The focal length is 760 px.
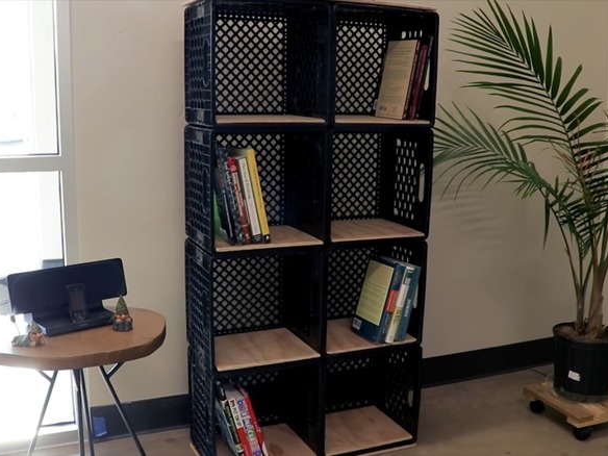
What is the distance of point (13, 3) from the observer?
253cm

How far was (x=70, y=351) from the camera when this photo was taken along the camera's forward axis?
2.09 metres

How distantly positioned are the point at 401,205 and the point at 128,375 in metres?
1.18

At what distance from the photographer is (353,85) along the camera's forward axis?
9.42 ft

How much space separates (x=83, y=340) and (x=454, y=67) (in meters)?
1.83

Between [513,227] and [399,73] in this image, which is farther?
[513,227]

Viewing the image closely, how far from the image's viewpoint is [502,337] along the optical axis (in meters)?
3.45

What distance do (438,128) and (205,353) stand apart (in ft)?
4.37

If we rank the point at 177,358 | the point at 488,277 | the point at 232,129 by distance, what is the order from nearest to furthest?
1. the point at 232,129
2. the point at 177,358
3. the point at 488,277

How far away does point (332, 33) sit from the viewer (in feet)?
7.85

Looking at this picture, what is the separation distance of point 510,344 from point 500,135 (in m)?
0.96

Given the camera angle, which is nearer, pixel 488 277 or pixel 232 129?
pixel 232 129

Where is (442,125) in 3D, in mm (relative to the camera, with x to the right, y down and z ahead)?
(578, -426, 3151)

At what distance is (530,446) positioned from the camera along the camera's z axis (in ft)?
9.14

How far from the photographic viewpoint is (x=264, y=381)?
2.94 metres

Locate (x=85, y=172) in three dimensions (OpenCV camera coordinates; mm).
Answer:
(-740, -189, 2607)

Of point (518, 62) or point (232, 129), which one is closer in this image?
point (232, 129)

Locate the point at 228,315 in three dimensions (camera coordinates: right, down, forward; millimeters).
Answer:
(-278, 325, 2819)

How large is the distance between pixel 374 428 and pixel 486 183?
1160 mm

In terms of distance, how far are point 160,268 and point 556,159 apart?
184 centimetres

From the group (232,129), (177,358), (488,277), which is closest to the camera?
(232,129)

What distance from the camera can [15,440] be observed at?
2.67 m

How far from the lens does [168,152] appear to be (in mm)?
2702
